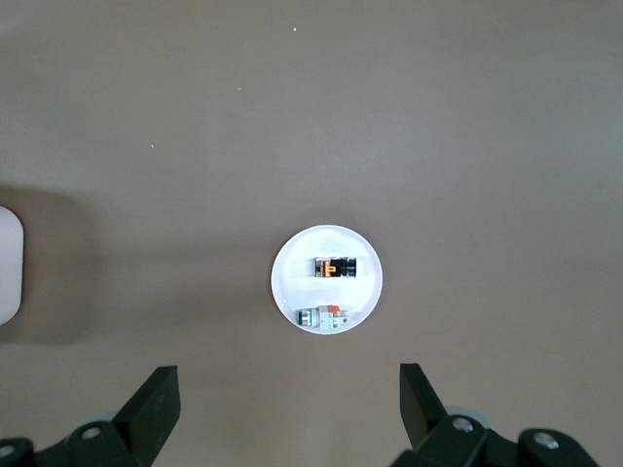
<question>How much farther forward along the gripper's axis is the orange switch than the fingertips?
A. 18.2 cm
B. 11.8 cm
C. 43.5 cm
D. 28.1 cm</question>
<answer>C</answer>
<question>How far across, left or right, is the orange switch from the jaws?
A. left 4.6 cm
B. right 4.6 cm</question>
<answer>B</answer>
